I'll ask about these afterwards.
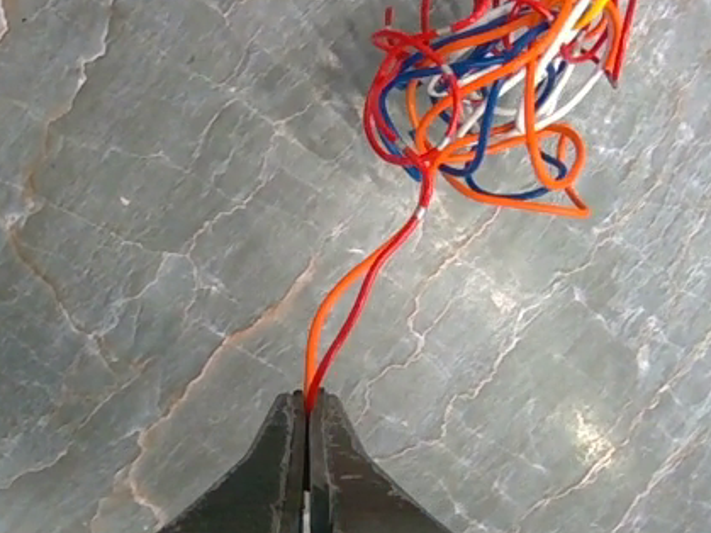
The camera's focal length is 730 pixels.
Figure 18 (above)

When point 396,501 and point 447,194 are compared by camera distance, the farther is point 447,194.
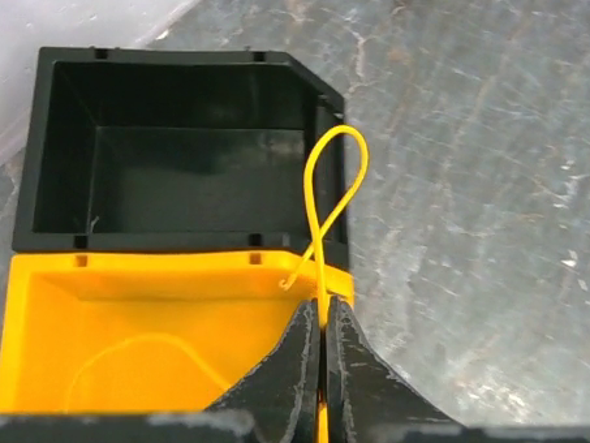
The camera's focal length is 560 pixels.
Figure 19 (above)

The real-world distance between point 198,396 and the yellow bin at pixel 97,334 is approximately 7.4 cm.
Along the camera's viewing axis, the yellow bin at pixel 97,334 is 35.2 cm out.
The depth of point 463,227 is 38.6 cm.
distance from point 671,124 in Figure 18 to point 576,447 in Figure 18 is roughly 10.6 cm
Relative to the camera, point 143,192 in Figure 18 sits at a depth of 18.4 cm.
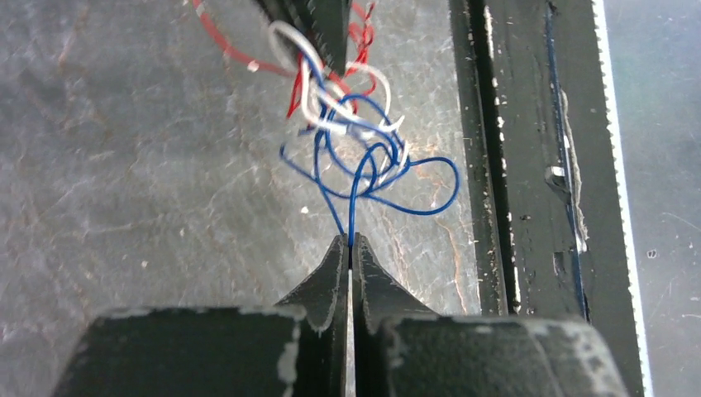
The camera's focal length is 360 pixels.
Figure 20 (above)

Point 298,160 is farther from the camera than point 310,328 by 19.2 cm.
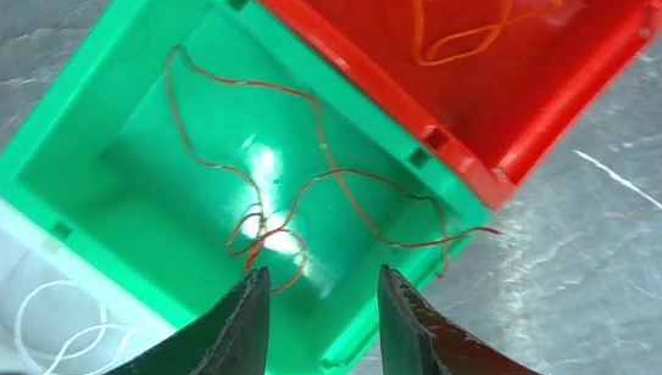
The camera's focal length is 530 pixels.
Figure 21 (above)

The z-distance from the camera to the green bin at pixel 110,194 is 24.7 cm.
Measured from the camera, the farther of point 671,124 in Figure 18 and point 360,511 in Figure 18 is point 671,124 in Figure 18.
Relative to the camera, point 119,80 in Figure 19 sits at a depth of 34.5 cm.
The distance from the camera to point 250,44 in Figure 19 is 42.4 cm.
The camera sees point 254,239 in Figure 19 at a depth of 29.9 cm.
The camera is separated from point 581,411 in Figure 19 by 35.0 cm.
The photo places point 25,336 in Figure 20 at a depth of 18.3 cm.
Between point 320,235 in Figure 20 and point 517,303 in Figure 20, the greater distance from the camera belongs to point 517,303 in Figure 20.
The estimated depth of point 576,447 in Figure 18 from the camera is 24.2 cm.
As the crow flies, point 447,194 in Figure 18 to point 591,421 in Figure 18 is 9.4 cm.
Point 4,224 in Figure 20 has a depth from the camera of 18.4 cm.
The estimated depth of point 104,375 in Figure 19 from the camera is 34.5 cm.
